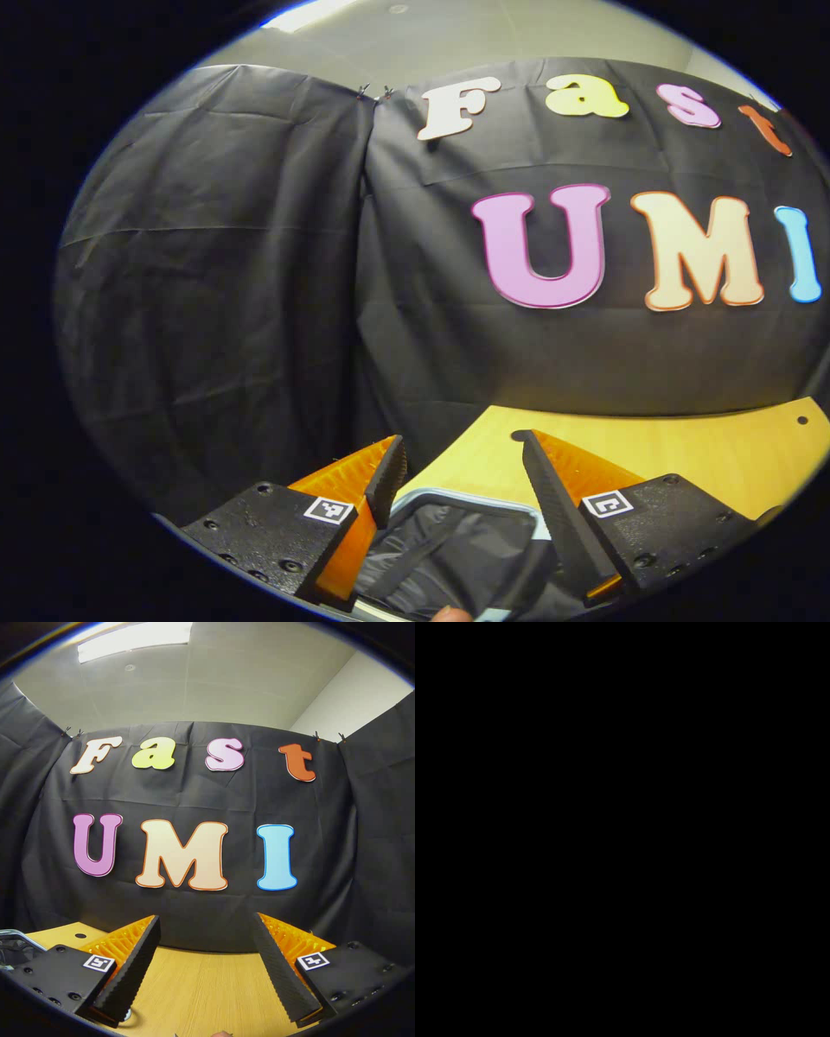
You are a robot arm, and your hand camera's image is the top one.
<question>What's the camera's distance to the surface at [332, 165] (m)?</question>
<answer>Approx. 0.755 m</answer>
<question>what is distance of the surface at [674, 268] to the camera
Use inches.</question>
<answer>Approx. 15.4 in</answer>
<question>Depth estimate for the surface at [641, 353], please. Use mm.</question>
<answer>Approx. 473 mm</answer>
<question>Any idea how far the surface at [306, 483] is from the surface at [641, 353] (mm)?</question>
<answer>Approx. 683 mm</answer>
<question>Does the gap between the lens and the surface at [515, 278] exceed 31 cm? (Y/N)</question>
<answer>Y</answer>
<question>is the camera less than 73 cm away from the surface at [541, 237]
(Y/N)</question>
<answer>Y</answer>
